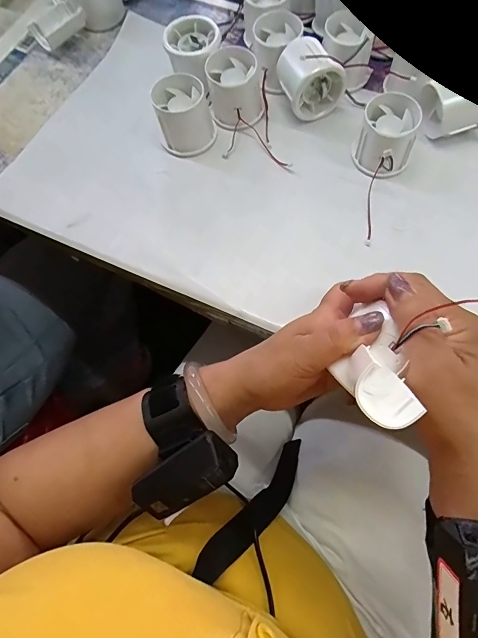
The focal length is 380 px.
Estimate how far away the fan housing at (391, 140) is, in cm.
36.0
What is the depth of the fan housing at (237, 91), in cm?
38.3
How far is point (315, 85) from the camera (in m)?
0.348
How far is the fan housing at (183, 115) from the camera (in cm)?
37.7
